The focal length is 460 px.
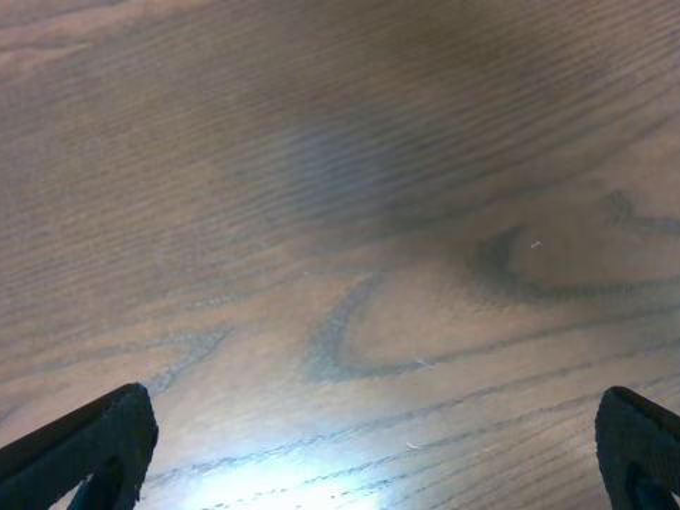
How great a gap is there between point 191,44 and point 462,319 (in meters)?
0.212

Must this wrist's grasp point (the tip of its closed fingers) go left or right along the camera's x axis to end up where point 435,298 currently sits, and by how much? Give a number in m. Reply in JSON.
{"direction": "right", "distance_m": 0.043}

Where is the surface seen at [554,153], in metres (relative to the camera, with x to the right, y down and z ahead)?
(0.113, -0.054, 0.235)

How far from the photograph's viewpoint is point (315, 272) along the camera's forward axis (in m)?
0.238

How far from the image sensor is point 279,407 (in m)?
0.230

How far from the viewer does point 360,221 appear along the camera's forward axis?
23.9 cm

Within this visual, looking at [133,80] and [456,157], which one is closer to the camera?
[456,157]

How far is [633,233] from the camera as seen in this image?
22.5 centimetres

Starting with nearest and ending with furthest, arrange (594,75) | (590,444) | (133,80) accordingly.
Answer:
1. (590,444)
2. (594,75)
3. (133,80)

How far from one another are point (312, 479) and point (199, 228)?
139mm

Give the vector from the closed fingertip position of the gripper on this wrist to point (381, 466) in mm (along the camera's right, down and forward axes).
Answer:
(15, 68, 126)

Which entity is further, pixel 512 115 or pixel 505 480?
pixel 512 115

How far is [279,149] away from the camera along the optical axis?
0.249 meters

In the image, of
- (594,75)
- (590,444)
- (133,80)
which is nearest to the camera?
(590,444)

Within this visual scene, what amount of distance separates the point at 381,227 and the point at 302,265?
0.149ft

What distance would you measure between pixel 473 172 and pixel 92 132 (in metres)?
0.209

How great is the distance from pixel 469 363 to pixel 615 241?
9.8 cm

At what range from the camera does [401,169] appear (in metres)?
0.241

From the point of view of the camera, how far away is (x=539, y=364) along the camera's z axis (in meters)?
0.221

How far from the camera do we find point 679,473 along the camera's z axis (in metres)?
0.067

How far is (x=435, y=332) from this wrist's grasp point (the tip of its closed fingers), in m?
0.140

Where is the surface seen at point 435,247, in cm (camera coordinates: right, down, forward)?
(4.9, -0.4, 23.4)

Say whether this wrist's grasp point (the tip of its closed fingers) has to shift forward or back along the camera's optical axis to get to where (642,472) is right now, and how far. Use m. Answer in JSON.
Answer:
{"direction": "back", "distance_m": 0.018}

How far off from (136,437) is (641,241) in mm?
238

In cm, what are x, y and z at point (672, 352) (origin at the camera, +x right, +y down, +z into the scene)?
(16.4, 4.8, 21.5)

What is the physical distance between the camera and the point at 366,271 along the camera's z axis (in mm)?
235

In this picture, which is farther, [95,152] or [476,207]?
[95,152]
